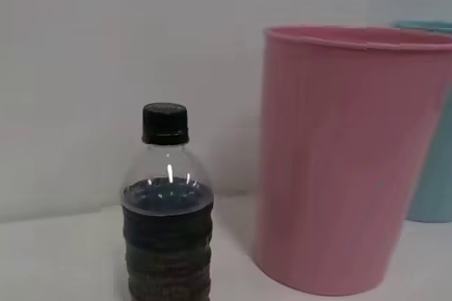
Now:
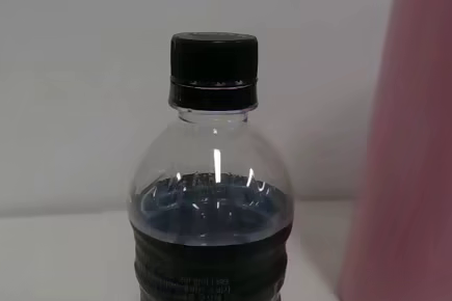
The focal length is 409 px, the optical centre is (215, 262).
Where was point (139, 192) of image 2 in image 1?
[127, 188]
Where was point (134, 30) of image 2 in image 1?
[91, 76]
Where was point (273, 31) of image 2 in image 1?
[193, 74]
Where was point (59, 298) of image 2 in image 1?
[54, 275]
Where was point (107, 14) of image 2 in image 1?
[71, 65]
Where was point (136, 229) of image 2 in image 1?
[126, 209]
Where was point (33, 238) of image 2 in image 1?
[20, 236]
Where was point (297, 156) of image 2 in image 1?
[218, 162]
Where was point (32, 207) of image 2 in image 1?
[13, 212]
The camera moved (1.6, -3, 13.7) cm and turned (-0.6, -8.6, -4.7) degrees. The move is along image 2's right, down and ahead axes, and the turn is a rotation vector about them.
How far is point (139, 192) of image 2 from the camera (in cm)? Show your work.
In image 1: (127, 188)
Lens distortion: small
With the camera's turn undone = (127, 188) rotated by (0.6, 8.6, 4.7) degrees = (196, 181)
Shift in x = 196 - 139 = 57 px
Pixels from centre = 196 - 215 = -19 px
Depth = (focal length · move right - pixels from centre · move ahead) / shift = (409 · 1.6 - (-19) · 13.7) / 57 = (654.4 - (-260.3)) / 57 = 914.7 / 57 = 16.0 cm
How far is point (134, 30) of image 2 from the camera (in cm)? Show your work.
In image 1: (91, 76)
Lens distortion: small
With the camera's turn undone = (91, 76) rotated by (0.6, 8.6, 4.7) degrees = (170, 70)
Shift in y = 70 - 30 = 40 px
Pixels from centre = 70 - 262 = -192 px
Depth = (focal length · move down - pixels from centre · move ahead) / shift = (409 · (-3) - (-192) · 13.7) / 40 = (-1227 - (-2630.4)) / 40 = 1403.4 / 40 = 35.1 cm
